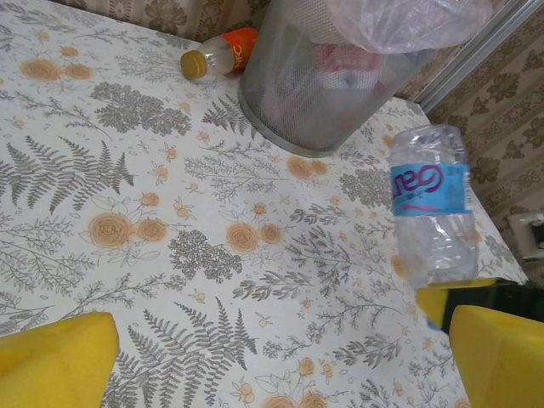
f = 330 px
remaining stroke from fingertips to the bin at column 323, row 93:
0.402 meters
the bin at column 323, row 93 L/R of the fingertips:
right
